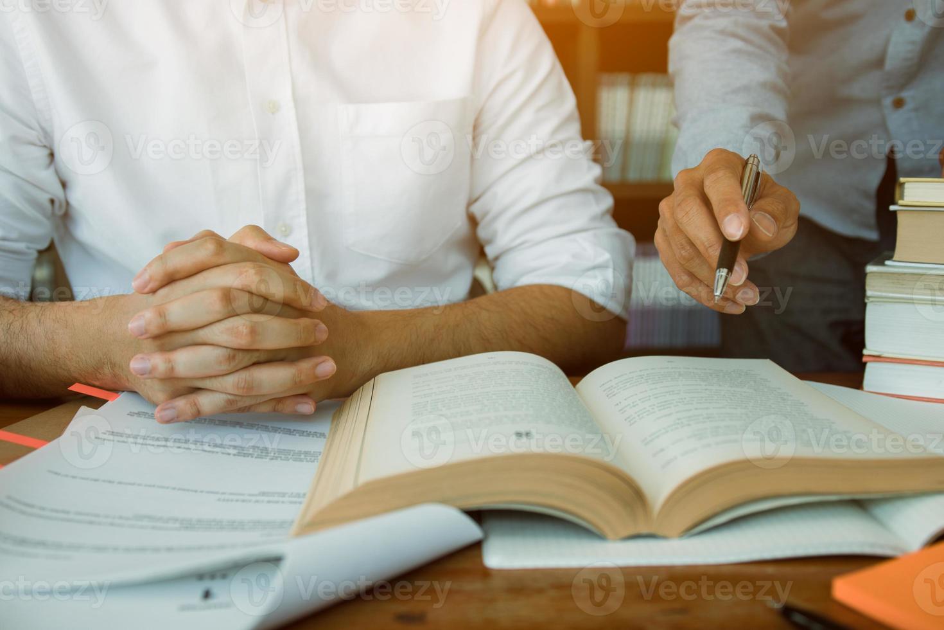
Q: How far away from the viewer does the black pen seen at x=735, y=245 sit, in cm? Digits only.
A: 72.7
